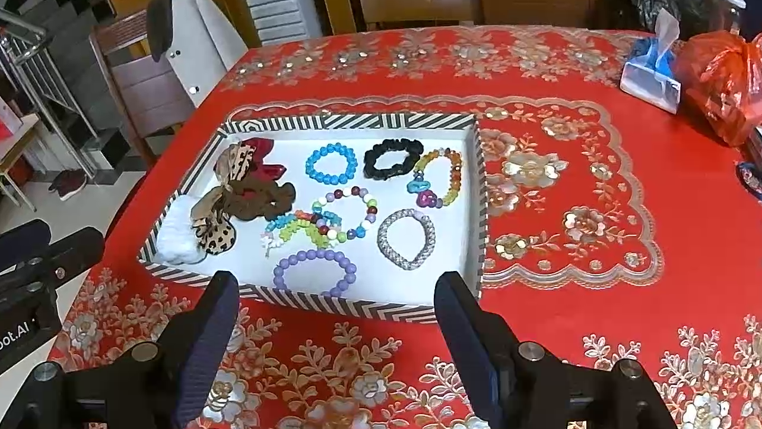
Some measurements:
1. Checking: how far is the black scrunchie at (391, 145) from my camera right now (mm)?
404 mm or so.
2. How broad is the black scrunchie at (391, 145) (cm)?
It's about 6.2 cm across.
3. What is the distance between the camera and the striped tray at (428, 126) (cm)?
Approximately 39.9 cm.
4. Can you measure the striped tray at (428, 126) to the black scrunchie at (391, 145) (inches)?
About 1.8 in, straight-line.
